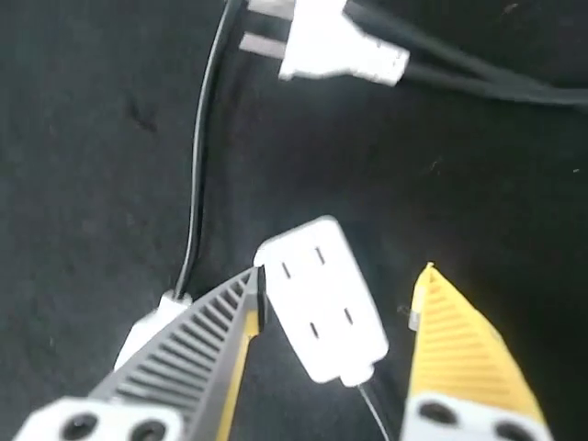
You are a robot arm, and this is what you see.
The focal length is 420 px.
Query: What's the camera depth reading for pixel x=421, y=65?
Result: Approximately 5.4 inches.
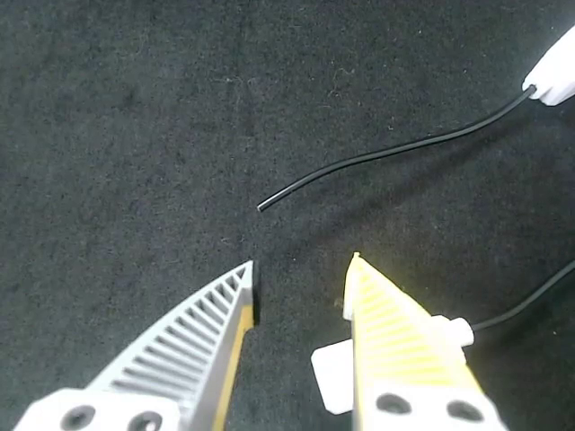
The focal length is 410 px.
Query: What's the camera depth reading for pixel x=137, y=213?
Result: Approximately 7.3 inches.
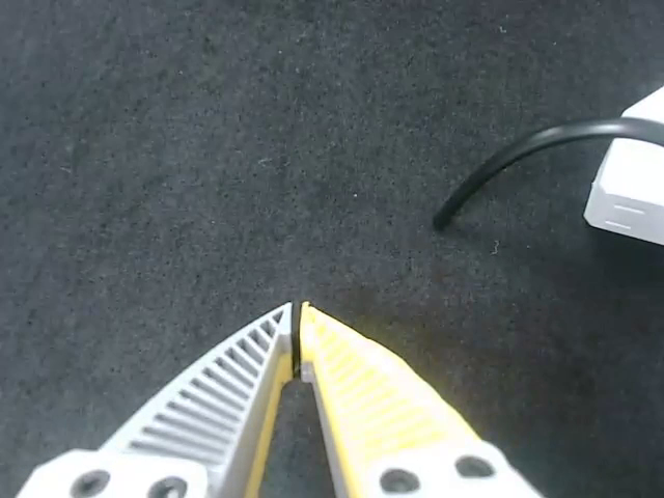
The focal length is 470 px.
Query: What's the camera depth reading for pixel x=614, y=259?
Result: Approximately 5.6 inches.
